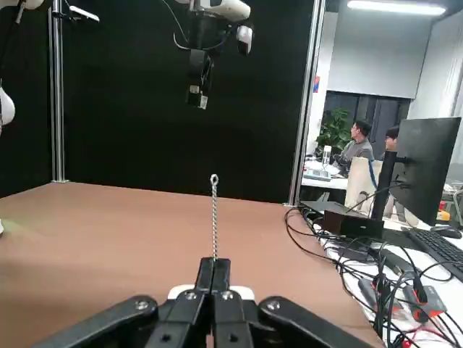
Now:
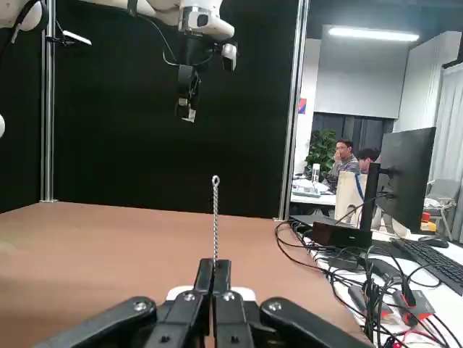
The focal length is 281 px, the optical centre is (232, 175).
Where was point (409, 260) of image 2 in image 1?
[420, 251]
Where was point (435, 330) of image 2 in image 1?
[445, 328]
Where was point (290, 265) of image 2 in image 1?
[299, 254]
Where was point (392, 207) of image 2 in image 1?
[406, 198]
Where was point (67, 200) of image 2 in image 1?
[78, 180]
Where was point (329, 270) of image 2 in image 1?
[339, 260]
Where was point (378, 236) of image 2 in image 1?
[390, 225]
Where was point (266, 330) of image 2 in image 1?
on the gripper
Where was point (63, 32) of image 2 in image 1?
[70, 7]
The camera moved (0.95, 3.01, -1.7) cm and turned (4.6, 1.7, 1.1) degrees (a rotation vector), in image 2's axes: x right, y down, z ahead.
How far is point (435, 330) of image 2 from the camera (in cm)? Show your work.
Match in image 1: (445, 328)
Lens distortion: small
Corrected for the turn = (445, 328) rotated by (-4.6, -1.7, -1.1) degrees = (445, 350)
Disparity in y = 350 − 330 = 20 px
Pixels from centre = 350 − 175 = 175 px
Depth = (focal length × move down − pixels from centre × move ahead) ÷ disparity = (281 × 3.01 − 175 × (-1.7)) ÷ 20 = (845.81 − (-297.5)) ÷ 20 = 1143.31 ÷ 20 = 57.2 cm
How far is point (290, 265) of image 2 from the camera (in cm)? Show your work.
Match in image 1: (299, 254)
Lens distortion: small
Corrected for the turn = (299, 254) rotated by (-4.6, -1.7, -1.1) degrees = (294, 277)
Disparity in y = 277 − 265 = 12 px
Pixels from centre = 277 − 175 = 102 px
Depth = (focal length × move down − pixels from centre × move ahead) ÷ disparity = (281 × 3.01 − 102 × (-1.7)) ÷ 12 = (845.81 − (-173.4)) ÷ 12 = 1019.21 ÷ 12 = 84.9 cm
